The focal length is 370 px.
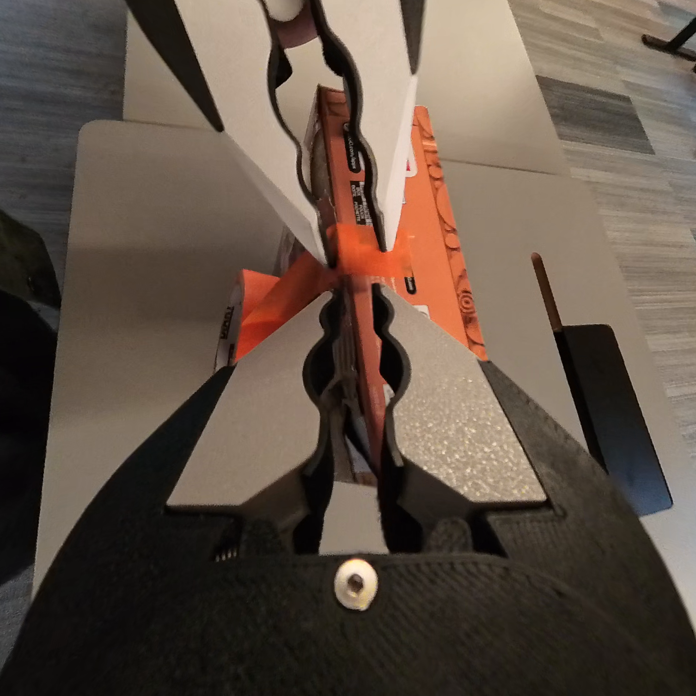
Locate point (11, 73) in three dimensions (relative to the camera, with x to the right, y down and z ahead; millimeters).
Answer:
(-1078, -885, 1183)

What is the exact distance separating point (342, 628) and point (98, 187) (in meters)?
0.49

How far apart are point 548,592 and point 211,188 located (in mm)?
481

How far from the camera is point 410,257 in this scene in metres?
0.16

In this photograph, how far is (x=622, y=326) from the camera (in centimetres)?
55.6

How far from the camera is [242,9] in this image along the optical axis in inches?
4.29

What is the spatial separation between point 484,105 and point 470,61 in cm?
11.3

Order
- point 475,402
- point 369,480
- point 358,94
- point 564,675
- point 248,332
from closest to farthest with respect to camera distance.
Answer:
1. point 564,675
2. point 475,402
3. point 358,94
4. point 369,480
5. point 248,332

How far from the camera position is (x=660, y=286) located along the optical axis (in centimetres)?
176.4

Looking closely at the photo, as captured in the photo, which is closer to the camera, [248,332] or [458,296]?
[458,296]

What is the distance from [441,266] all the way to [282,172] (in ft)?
0.26

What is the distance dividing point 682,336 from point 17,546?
7.669 feet

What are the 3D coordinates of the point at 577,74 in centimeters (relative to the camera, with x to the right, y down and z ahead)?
(139.4, -166.2, 210.1)

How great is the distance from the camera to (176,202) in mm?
417

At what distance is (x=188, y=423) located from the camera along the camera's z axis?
0.08 meters

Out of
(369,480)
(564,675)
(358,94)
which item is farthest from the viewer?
(369,480)

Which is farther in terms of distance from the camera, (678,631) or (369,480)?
(369,480)

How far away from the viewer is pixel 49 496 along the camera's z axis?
1.054 ft

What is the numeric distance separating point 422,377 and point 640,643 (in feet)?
0.18

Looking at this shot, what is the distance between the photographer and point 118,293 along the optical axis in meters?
0.38

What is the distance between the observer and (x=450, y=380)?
9.0cm

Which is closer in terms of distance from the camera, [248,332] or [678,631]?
[678,631]

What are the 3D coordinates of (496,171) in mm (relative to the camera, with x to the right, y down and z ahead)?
(241, -287, 576)
